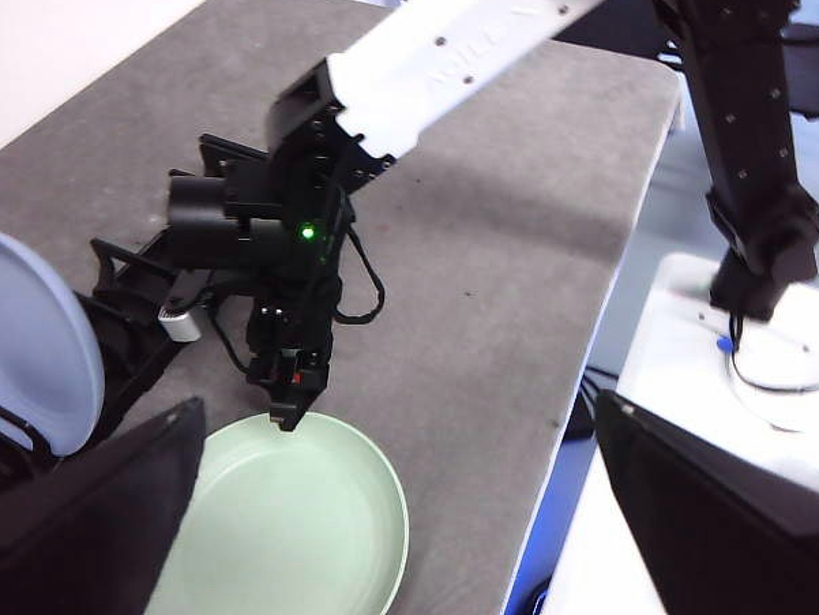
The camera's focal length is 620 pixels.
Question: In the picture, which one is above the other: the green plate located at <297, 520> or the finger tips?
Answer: the finger tips

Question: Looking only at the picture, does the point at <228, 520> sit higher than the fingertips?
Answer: no

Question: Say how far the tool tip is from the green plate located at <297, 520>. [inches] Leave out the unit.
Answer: 15.6

